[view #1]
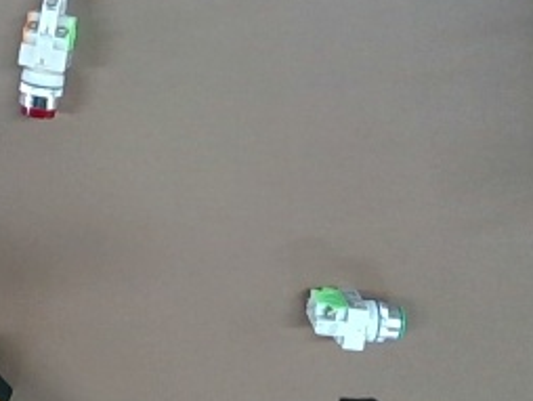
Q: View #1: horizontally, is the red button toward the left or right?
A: left
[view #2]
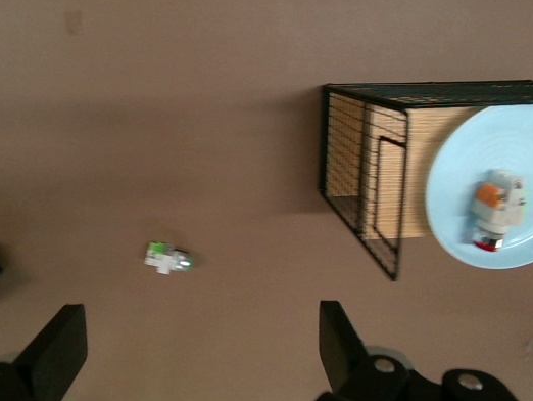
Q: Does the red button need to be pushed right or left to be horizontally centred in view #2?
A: left
